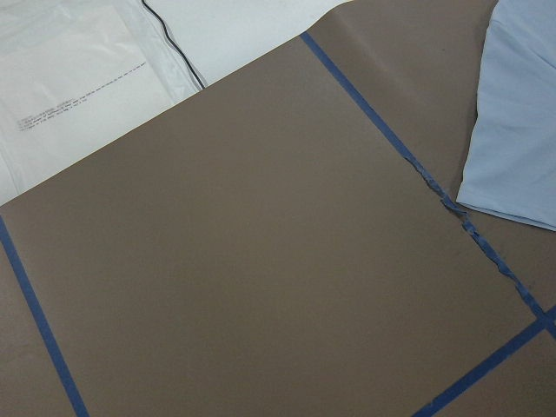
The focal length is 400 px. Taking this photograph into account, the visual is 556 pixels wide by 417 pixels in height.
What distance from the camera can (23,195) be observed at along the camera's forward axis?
0.437 meters

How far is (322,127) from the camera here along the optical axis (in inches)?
17.57

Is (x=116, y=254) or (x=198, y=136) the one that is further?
(x=198, y=136)

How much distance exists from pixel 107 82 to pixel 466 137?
1.637ft

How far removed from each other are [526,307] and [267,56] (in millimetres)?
381

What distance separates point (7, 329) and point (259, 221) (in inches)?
10.57

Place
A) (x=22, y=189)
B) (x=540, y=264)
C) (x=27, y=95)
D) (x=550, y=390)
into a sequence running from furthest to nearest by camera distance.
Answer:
(x=27, y=95), (x=22, y=189), (x=540, y=264), (x=550, y=390)

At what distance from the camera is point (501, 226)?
0.404 meters

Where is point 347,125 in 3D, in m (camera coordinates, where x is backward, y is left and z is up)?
(-0.446, -0.076, 0.094)

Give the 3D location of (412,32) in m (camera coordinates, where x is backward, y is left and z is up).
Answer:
(-0.480, -0.159, 0.212)

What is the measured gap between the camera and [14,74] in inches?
24.08

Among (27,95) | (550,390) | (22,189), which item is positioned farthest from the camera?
(27,95)

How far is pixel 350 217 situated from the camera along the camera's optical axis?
0.413 metres

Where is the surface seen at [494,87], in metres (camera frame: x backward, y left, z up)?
(-0.452, -0.243, 0.139)

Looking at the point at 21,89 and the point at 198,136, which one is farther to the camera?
the point at 21,89

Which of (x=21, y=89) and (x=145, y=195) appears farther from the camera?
(x=21, y=89)

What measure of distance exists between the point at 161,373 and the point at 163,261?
10.5 cm

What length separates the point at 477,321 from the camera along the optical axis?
37.6cm

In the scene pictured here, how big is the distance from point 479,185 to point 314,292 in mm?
203

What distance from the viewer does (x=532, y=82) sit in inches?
17.82

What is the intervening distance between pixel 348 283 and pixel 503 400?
167 millimetres

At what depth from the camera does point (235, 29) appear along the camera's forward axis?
0.620 meters

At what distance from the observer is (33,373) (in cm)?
38.0
